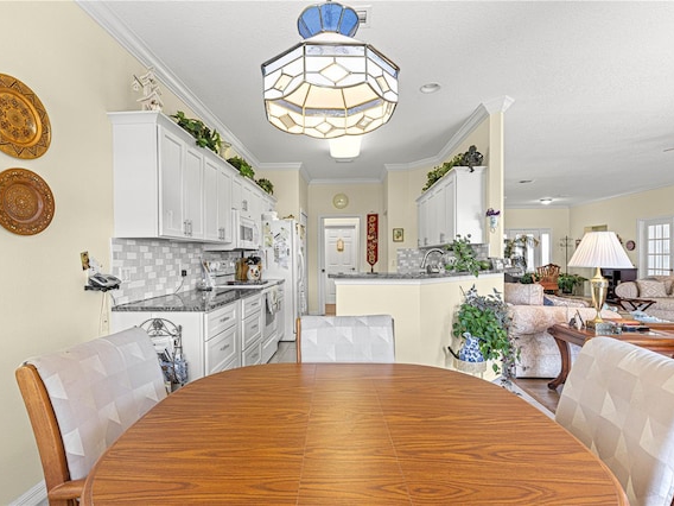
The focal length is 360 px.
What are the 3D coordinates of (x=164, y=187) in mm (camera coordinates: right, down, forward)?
(-1157, -441, 2390)

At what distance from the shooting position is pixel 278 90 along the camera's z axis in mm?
1264

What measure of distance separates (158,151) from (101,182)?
390 mm

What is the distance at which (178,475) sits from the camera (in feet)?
2.49

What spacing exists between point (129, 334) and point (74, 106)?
1.48 m

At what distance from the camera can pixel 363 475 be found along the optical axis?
2.50 ft

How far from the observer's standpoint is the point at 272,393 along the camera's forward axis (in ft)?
4.01

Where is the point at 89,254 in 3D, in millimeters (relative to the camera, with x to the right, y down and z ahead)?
(-1454, 10, 2084)

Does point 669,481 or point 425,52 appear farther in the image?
point 425,52

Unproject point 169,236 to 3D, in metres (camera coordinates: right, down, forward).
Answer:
(-1.15, -0.11, 2.44)

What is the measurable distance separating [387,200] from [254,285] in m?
2.90

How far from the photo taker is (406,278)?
111 inches

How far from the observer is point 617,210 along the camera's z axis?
29.2 feet

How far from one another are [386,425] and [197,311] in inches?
66.6

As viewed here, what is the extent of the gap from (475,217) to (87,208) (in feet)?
11.2

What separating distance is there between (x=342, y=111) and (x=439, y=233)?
10.6ft

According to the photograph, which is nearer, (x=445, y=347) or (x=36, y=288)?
(x=36, y=288)

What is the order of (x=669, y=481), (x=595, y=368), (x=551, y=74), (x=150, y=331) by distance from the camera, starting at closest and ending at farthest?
(x=669, y=481) → (x=595, y=368) → (x=150, y=331) → (x=551, y=74)

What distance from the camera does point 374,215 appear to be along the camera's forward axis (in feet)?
21.1

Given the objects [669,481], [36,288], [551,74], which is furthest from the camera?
[551,74]

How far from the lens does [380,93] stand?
125cm

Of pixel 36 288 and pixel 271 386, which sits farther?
pixel 36 288

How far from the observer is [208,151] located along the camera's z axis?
9.97 feet
